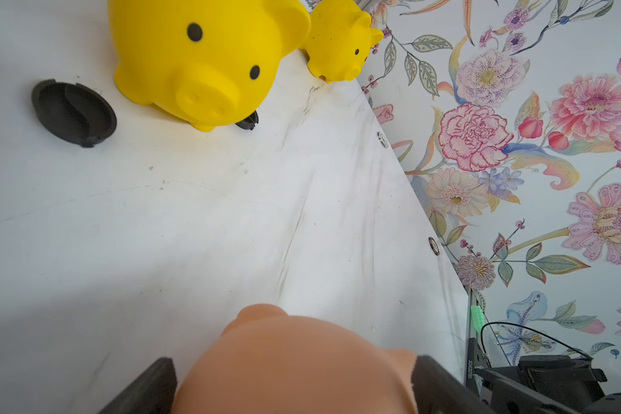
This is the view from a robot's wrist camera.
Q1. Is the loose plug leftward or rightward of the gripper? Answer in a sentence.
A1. I'd say left.

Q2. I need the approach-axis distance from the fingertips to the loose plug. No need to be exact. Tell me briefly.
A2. The loose plug: 0.09 metres.

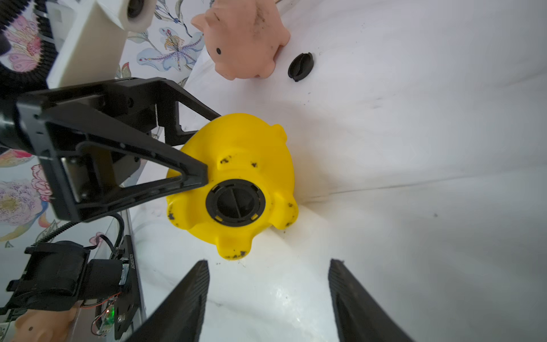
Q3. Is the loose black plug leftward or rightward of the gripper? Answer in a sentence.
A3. I'd say right.

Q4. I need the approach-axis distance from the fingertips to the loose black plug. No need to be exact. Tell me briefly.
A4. The loose black plug: 0.20 metres.

